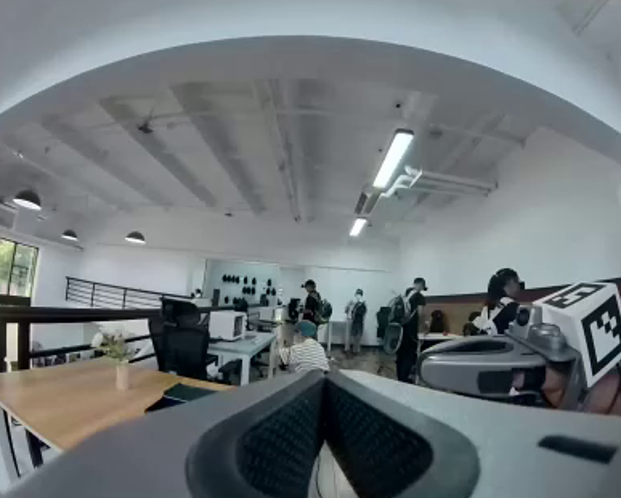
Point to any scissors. I don't see the scissors anywhere in the frame.
